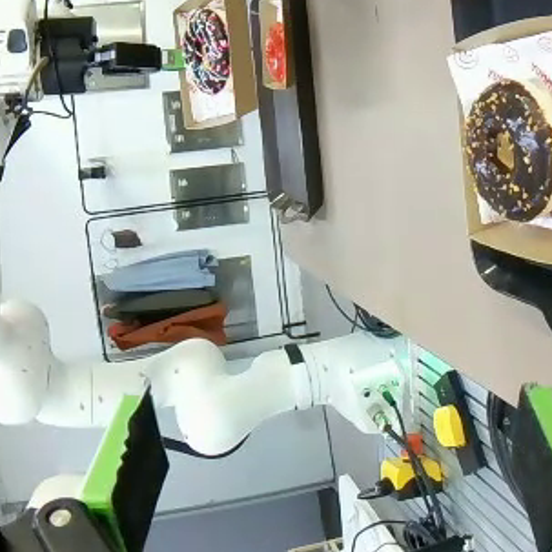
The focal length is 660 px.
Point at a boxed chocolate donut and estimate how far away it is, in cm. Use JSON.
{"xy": [525, 73], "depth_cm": 37.7}
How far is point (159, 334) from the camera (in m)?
4.128
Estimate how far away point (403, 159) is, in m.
0.657
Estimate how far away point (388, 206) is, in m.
0.709
